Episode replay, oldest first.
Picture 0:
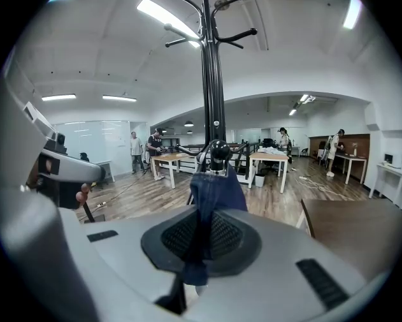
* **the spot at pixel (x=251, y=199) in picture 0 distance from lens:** 1.57 meters
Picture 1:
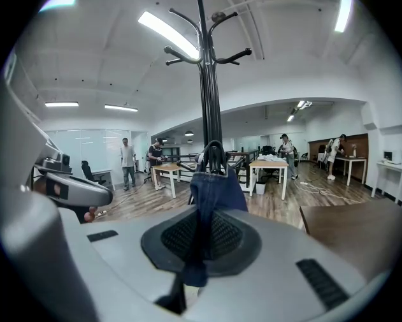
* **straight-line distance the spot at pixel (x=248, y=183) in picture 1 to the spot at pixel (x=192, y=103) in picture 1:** 2.87 meters
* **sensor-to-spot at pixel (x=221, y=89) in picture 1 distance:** 2.23 meters
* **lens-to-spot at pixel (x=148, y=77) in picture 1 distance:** 2.27 meters
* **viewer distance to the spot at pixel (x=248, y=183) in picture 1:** 2.17 meters
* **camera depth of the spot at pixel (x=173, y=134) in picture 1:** 4.79 meters
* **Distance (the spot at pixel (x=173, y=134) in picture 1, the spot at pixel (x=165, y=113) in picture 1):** 1.34 meters
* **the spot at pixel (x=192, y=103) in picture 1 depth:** 2.81 meters
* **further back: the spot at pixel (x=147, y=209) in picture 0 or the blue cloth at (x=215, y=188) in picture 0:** the spot at pixel (x=147, y=209) in picture 0
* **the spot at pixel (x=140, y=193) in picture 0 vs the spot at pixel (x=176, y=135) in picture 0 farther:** the spot at pixel (x=176, y=135) in picture 0
